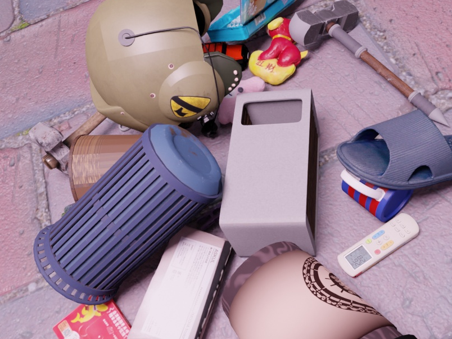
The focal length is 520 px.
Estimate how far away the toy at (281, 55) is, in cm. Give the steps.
Opposite edges: (288, 18), (254, 75)
Physical span ~ 12.1 cm
Span in the image = sqrt((288 - 254)**2 + (75 - 18)**2) = 66 px
Depth = focal length * physical span / span in the image = 520 * 12.1 / 66 = 95.3 cm
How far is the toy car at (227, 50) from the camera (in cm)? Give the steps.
Opposite edges: (203, 43), (247, 64)
Physical span ~ 9.3 cm
Span in the image = sqrt((247 - 203)**2 + (64 - 43)**2) = 49 px
Depth = focal length * physical span / span in the image = 520 * 9.3 / 49 = 98.7 cm
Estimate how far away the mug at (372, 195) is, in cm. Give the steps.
Opposite edges: (340, 173), (411, 195)
Physical span ~ 10.5 cm
Span in the image = sqrt((411 - 340)**2 + (195 - 173)**2) = 74 px
Depth = focal length * physical span / span in the image = 520 * 10.5 / 74 = 73.8 cm
